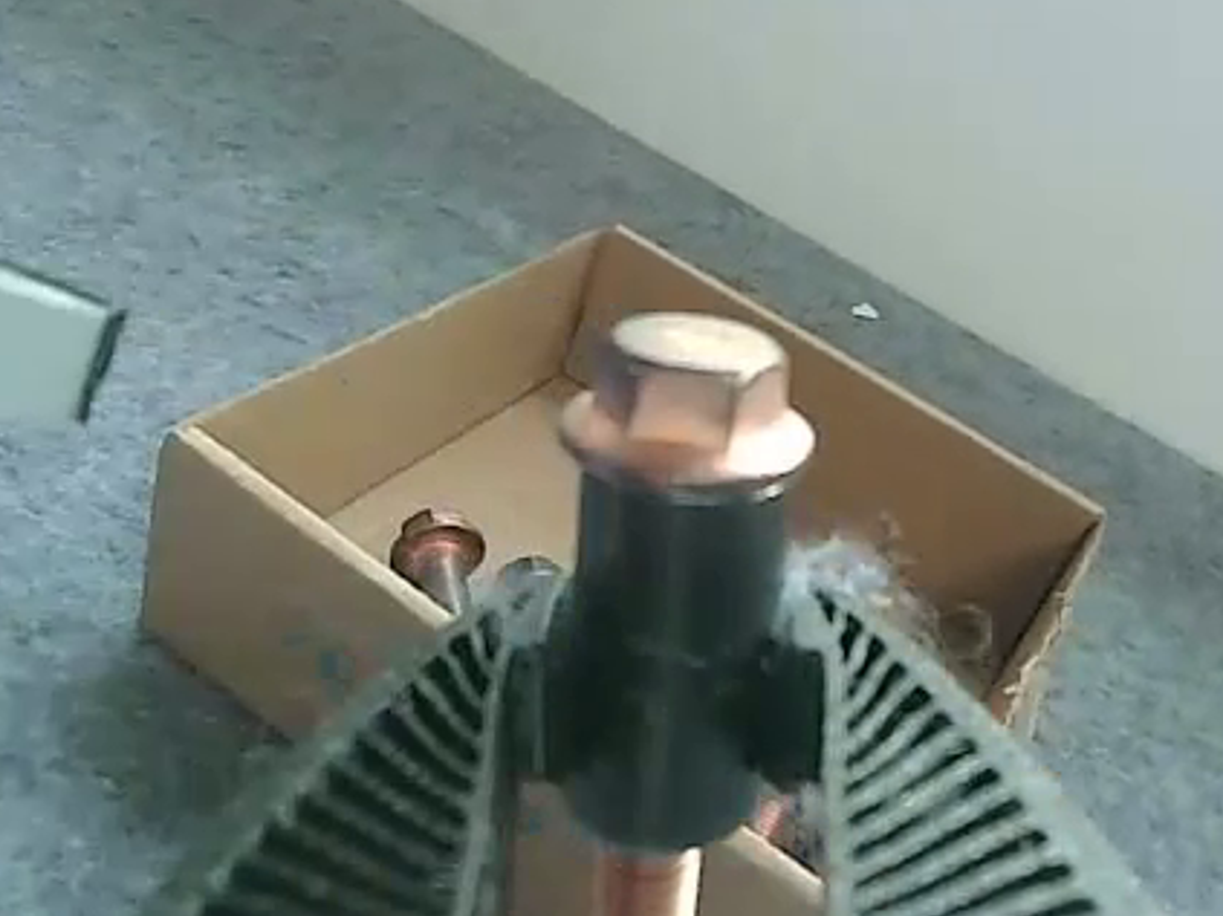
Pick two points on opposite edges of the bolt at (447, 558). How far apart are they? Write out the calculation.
Physical span ≈ 1.7 cm
Endpoints: (401, 535), (473, 571)
Apparent span = √((473 - 401)² + (571 - 535)²) = 80 px
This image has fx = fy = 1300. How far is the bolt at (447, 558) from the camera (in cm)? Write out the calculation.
Depth = focal length · physical span / apparent span = 1300 · 1.7 / 80 = 27.6 cm
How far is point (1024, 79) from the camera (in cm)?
45.1
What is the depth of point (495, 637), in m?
0.11
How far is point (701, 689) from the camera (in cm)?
11.1
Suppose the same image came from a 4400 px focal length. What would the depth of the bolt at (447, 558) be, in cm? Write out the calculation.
Depth = focal length · physical span / apparent span = 4400 · 1.7 / 80 = 93.5 cm
